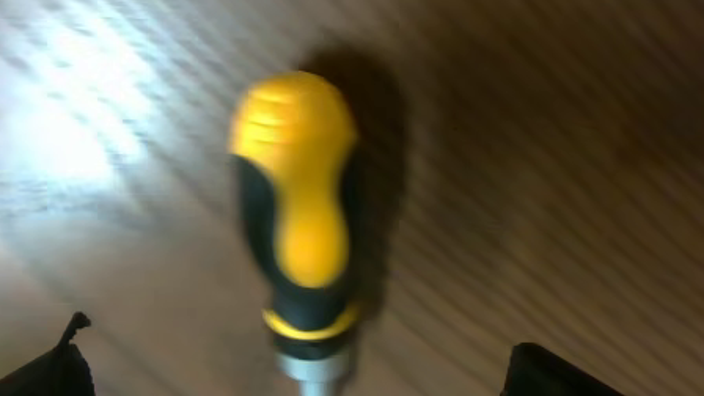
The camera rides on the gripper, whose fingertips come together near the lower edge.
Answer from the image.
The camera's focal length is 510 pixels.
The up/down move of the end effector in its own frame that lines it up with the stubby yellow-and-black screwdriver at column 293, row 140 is 4 cm up.
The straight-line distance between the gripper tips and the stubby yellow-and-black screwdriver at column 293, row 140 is 5 cm.
